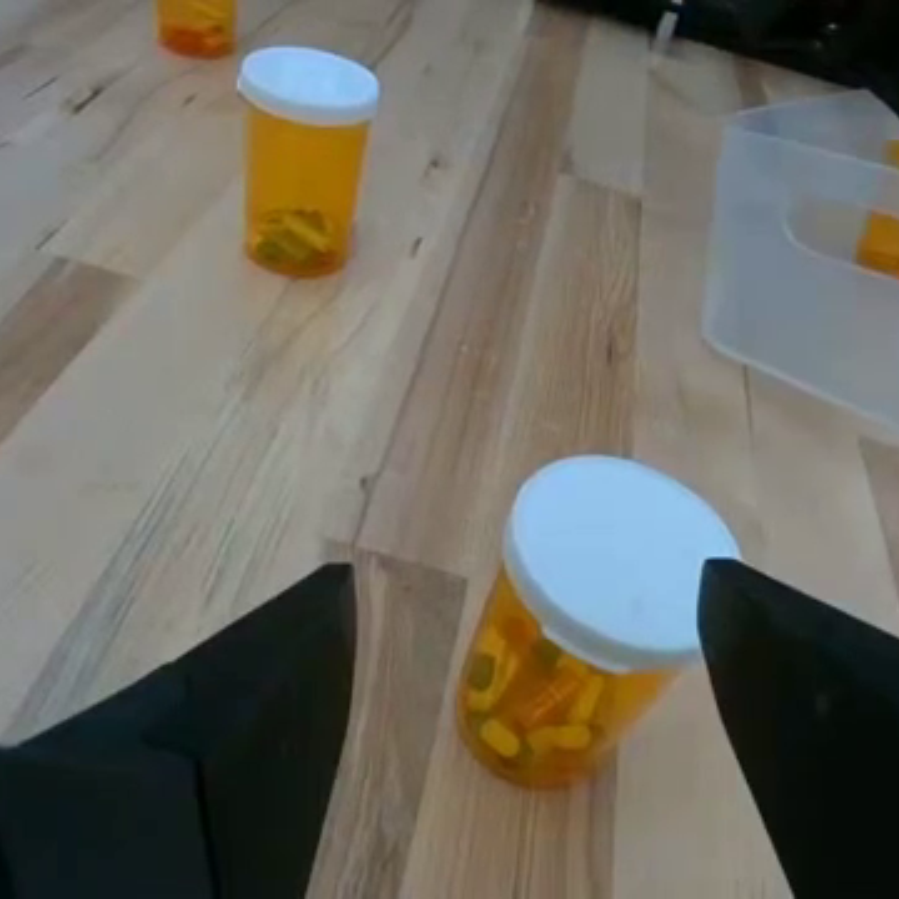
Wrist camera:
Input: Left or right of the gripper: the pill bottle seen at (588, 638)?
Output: right
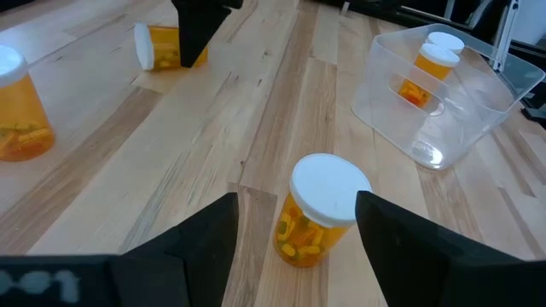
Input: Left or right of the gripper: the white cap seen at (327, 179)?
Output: right
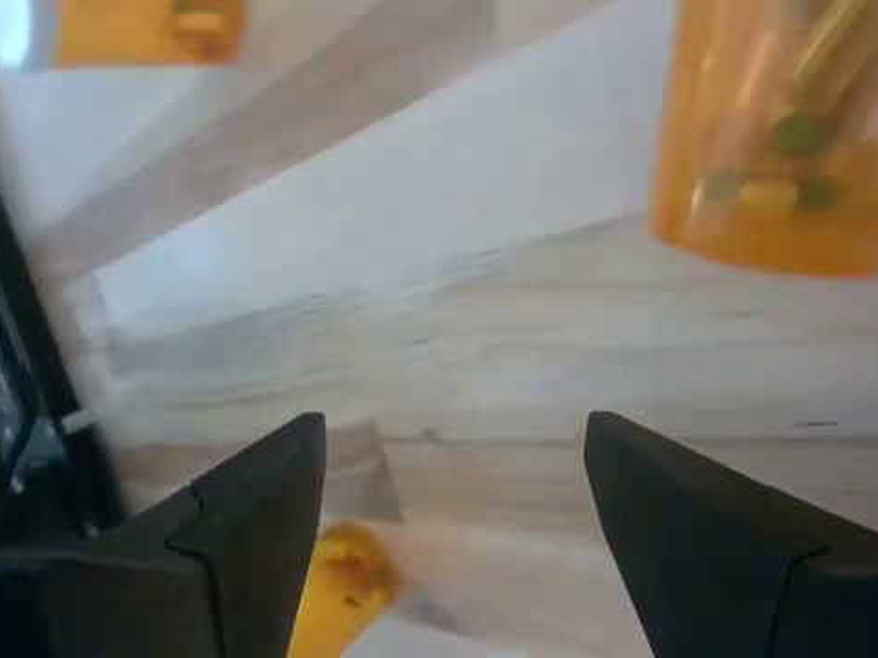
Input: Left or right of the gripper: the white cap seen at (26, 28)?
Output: left
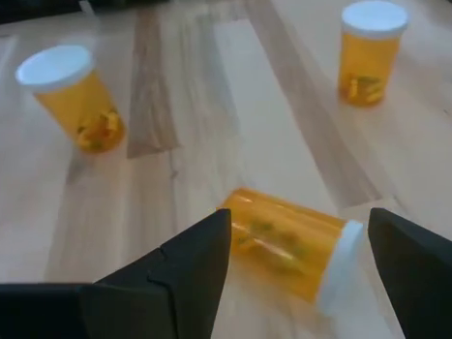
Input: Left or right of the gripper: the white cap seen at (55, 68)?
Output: left
